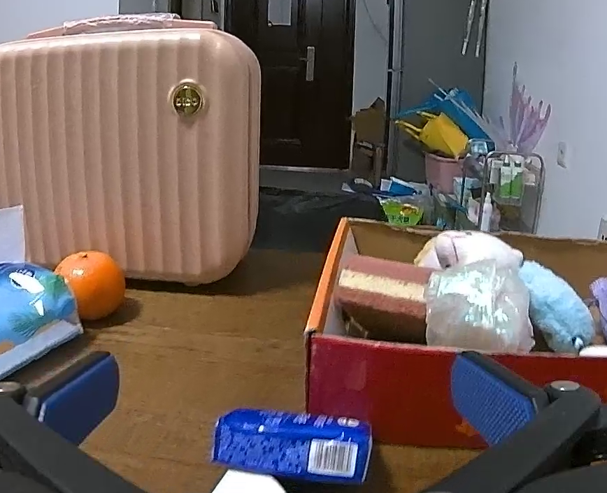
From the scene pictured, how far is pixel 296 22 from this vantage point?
14.620 feet

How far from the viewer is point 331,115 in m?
4.723

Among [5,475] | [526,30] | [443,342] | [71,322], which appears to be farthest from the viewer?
[526,30]

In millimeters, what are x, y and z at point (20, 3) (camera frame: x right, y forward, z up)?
(-1574, 2381, 1346)

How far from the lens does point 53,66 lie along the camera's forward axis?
41.2cm

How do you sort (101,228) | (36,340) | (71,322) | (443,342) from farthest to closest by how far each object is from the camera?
(101,228)
(71,322)
(36,340)
(443,342)

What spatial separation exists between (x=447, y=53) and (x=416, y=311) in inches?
112.20

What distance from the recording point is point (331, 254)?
38.8 cm

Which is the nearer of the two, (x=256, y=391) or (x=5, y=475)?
(x=5, y=475)

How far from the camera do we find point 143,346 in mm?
390

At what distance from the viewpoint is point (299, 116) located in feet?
15.582

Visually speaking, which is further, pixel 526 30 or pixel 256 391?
pixel 526 30

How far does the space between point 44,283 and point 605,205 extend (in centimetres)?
155.5

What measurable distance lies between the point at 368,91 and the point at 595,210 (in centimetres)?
342.7

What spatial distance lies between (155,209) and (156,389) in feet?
0.582

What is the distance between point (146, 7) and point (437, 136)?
6.046ft

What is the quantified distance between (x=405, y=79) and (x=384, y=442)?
9.331 feet

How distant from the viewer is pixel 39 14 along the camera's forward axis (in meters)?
2.401

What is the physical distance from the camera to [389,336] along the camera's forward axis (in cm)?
33.2

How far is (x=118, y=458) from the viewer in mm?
268

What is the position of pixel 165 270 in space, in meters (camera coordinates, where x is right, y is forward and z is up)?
(-0.127, 0.472, -0.022)

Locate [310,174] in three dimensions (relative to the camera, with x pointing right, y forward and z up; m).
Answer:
(0.061, 4.693, 0.648)

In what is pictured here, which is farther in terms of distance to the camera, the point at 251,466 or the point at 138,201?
the point at 138,201
